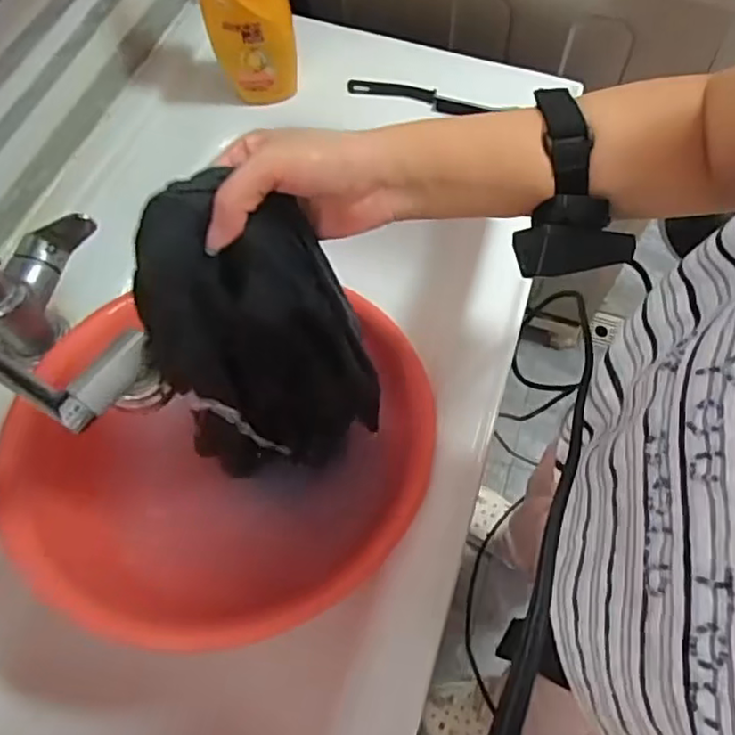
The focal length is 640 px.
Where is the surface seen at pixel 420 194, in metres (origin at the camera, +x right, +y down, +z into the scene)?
(0.031, -0.102, 0.362)

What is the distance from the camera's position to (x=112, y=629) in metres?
0.49

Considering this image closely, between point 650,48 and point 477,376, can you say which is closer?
point 477,376

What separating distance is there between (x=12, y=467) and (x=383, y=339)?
0.34m

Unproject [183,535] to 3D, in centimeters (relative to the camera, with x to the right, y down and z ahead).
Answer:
(-16.2, 14.7, 60.9)

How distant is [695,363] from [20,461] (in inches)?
21.34

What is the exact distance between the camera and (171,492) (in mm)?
620

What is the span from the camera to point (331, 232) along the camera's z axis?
38.3 centimetres

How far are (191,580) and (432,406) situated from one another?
0.855ft

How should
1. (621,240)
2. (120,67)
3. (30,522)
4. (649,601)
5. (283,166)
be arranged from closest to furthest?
(649,601)
(283,166)
(621,240)
(30,522)
(120,67)

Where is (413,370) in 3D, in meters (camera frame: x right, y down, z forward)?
(0.047, 0.001, 0.631)

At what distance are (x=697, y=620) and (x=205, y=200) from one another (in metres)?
0.29

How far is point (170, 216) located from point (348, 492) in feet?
1.19

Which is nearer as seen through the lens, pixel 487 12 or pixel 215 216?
pixel 215 216

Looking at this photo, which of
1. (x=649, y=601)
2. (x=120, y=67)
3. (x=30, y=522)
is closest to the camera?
(x=649, y=601)

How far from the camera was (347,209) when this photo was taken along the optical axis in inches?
14.43

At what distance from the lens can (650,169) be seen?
356 mm

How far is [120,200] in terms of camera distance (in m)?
0.74

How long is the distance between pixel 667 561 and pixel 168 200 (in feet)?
0.96

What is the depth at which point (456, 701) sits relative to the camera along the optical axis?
48.99 inches

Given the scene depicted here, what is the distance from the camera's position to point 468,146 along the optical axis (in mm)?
349

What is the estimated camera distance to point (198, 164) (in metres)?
0.76
